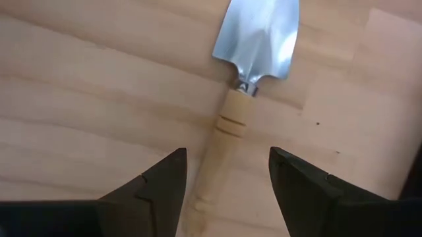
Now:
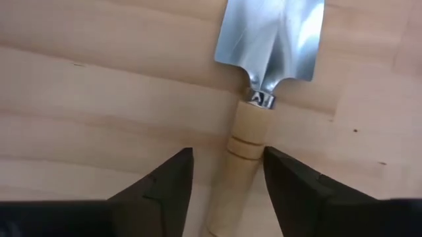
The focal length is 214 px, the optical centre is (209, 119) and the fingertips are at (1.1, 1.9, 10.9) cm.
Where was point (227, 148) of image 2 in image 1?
[216, 126]
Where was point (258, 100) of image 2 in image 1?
[243, 88]
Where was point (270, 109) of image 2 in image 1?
[253, 97]
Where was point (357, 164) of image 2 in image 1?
[317, 151]
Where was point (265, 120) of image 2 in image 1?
[249, 105]
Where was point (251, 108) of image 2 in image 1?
[239, 94]
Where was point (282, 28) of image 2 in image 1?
[266, 37]
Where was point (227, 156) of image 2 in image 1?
[216, 133]
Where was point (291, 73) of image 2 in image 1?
[271, 71]
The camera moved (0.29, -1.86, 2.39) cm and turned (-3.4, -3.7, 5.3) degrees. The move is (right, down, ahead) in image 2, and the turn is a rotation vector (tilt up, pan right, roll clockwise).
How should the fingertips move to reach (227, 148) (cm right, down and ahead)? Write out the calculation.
Match in image 1: (216, 126)
Lens distortion: small
Corrected for the turn = (216, 126) rotated by (3.4, 3.7, -5.3) degrees = (230, 112)
Parallax in y = 112 - 148 = -36 px
Pixels from centre = 112 - 119 = -7 px
Depth = (focal length * move down - pixels from centre * move ahead) / parallax = (214 * (-1.86) - (-7) * 2.39) / (-36) = (-398.04 - (-16.73)) / (-36) = -381.31 / (-36) = 10.6 cm
Right of the camera = (x - centre x) * depth / focal length = (227 - 209) * 10.6 / 214 = 0.9 cm
Down from the camera = (y - centre y) * depth / focal length = (148 - 119) * 10.6 / 214 = 1.4 cm
Offset = (right, down, depth) - fingertips = (0.9, 1.4, 10.6) - (1.1, 1.9, 10.9) = (-0.2, -0.5, -0.3) cm
Between the fingers? yes
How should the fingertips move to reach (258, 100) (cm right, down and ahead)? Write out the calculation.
Match in image 1: (243, 88)
Lens distortion: small
Corrected for the turn = (243, 88) rotated by (3.4, 3.7, -5.3) degrees = (254, 71)
Parallax in y = 71 - 100 = -29 px
Pixels from centre = 71 - 119 = -48 px
Depth = (focal length * move down - pixels from centre * move ahead) / parallax = (214 * (-1.86) - (-48) * 2.39) / (-29) = (-398.04 - (-114.72)) / (-29) = -283.32 / (-29) = 9.8 cm
Right of the camera = (x - centre x) * depth / focal length = (258 - 209) * 9.8 / 214 = 2.2 cm
Down from the camera = (y - centre y) * depth / focal length = (100 - 119) * 9.8 / 214 = -0.9 cm
Offset = (right, down, depth) - fingertips = (2.2, -0.9, 9.8) - (1.1, 1.9, 10.9) = (1.1, -2.8, -1.1) cm
Between the fingers? no
